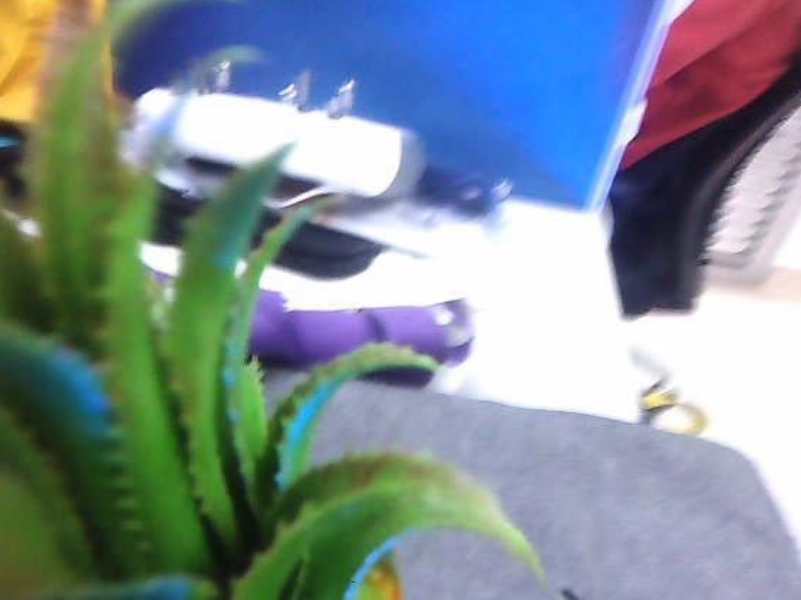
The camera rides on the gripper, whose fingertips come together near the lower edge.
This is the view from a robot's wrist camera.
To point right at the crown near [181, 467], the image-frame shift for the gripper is up.
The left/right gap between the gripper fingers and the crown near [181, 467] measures 13mm left.
